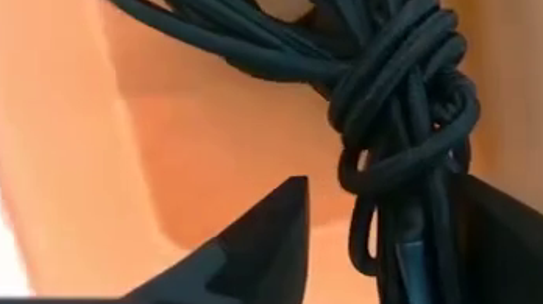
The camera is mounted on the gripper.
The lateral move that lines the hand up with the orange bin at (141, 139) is 6.8 cm left.
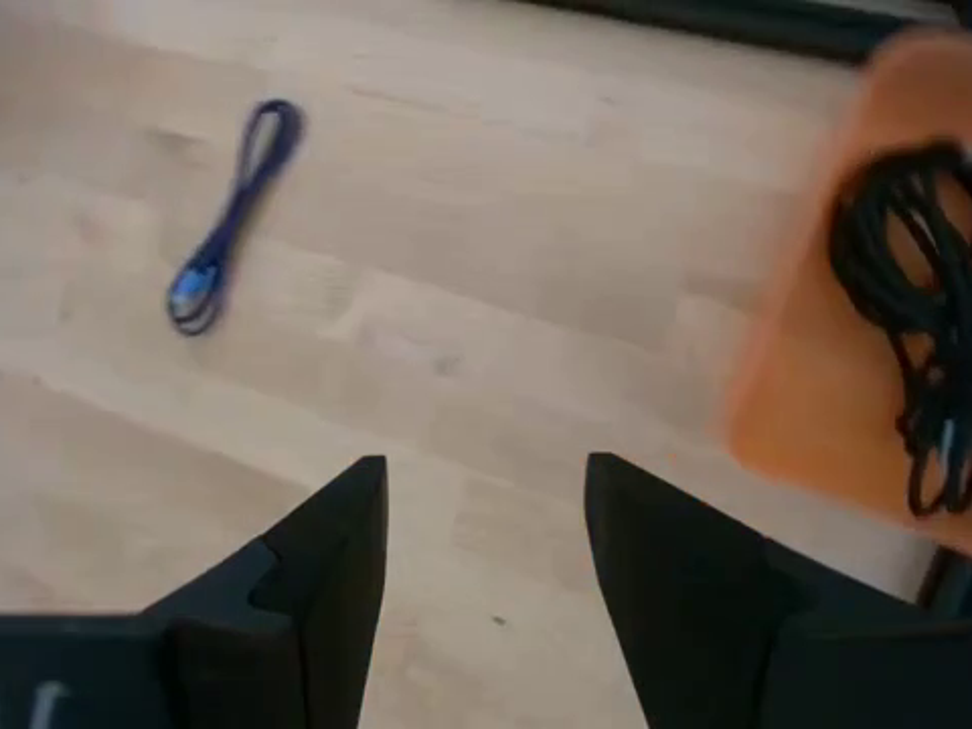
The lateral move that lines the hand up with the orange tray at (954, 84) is 22.0 cm right.
